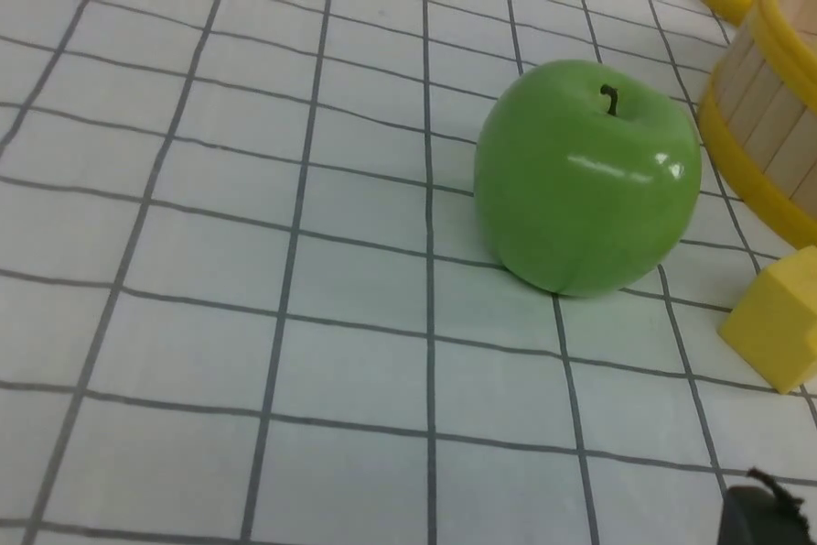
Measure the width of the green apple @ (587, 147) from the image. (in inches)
Approximately 3.0 in

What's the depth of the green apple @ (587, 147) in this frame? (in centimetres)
Approximately 26.2 cm

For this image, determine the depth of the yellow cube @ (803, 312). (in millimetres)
Approximately 287 mm

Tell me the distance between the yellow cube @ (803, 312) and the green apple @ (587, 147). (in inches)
Approximately 3.8 in

